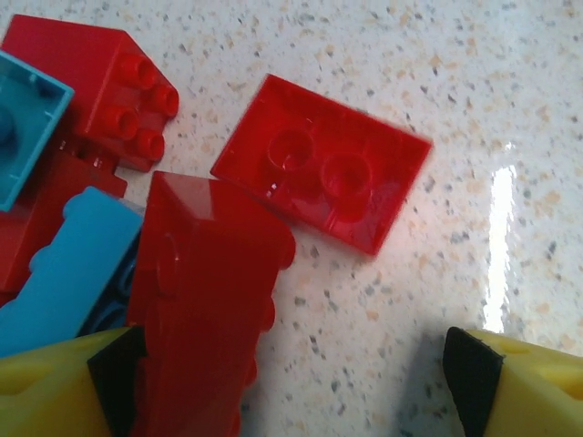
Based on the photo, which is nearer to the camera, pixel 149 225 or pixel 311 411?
pixel 149 225

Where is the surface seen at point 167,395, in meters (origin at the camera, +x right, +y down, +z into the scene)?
(-0.023, 0.032, 0.064)

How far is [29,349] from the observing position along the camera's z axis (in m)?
0.082

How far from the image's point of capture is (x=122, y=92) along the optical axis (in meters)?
0.100

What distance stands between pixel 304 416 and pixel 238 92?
4.10 inches

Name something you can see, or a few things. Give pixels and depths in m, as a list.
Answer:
- light blue brick (59, 269): 0.085 m
- studded red brick (109, 82): 0.095 m

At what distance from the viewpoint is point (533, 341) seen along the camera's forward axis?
0.094 metres

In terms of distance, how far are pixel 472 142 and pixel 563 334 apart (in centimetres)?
5.8

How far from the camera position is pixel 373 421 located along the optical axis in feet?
0.316

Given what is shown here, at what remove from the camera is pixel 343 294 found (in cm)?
10.4

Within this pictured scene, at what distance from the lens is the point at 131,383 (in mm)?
87

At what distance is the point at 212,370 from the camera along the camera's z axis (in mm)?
65

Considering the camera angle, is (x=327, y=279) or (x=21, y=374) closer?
(x=21, y=374)

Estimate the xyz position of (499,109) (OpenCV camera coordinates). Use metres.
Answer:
(0.064, -0.033, 0.107)

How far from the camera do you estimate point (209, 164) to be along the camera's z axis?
0.388 ft

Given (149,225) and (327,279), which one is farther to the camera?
(327,279)

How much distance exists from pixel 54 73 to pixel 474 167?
12.3 centimetres

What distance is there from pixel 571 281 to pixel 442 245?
35mm
